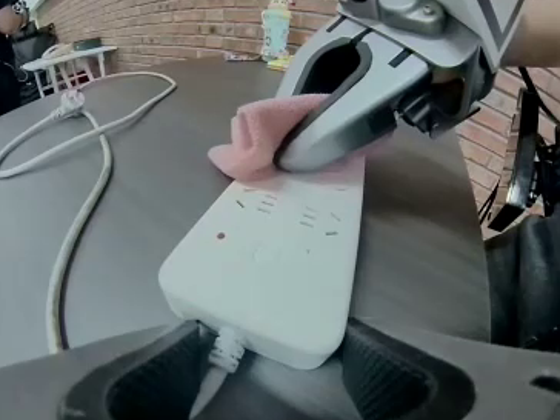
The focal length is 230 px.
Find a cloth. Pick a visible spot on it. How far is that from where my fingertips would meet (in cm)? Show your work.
Where the fingertips would meet: at (288, 315), depth ≈ 11.0 cm
Cloth: at (263, 134), depth ≈ 12.5 cm
Forward = object depth - fingertip depth = 12.5 - 11.0 = 1.5 cm
Right of the fingertips ≈ -1.3 cm
Down from the fingertips ≈ -9.5 cm
Total distance = √(forward² + right² + down²) = √(1.5² + (-1.3)² + (-9.5)²) = 9.7 cm
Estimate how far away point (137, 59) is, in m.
1.259
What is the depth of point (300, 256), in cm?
11.1
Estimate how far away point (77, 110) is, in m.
0.286
